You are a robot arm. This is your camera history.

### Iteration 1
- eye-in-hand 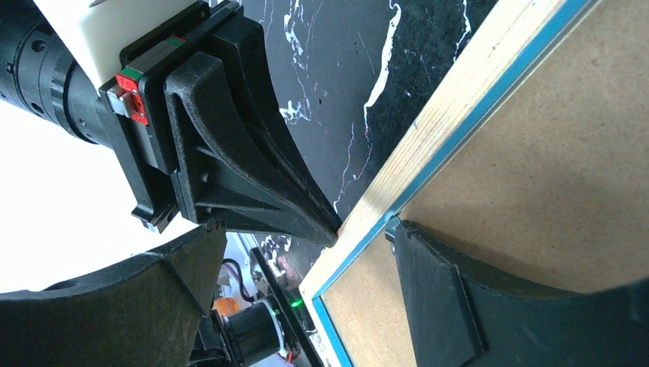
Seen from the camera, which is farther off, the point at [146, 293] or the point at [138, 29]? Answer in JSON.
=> {"estimate": "point at [138, 29]"}
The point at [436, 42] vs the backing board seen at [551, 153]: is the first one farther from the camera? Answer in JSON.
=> {"estimate": true}
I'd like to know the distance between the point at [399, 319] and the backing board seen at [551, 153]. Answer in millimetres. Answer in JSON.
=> {"estimate_mm": 118}
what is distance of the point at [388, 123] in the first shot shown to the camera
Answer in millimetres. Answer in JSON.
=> {"estimate_mm": 159}
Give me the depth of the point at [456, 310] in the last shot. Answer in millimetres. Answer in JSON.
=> {"estimate_mm": 81}

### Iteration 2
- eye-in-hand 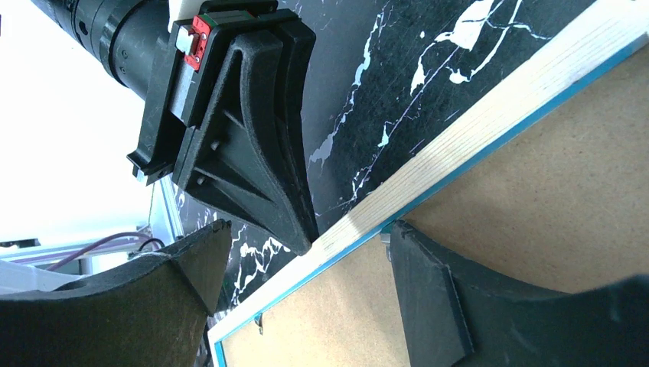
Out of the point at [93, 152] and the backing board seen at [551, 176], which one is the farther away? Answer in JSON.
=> {"estimate": "point at [93, 152]"}
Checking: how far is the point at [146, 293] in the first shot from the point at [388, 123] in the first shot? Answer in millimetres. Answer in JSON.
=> {"estimate_mm": 121}
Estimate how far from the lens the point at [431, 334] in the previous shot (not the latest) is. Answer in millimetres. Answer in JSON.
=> {"estimate_mm": 100}
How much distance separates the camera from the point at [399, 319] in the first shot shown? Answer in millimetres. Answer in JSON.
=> {"estimate_mm": 178}
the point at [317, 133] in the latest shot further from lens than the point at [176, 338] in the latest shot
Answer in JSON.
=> {"estimate": true}
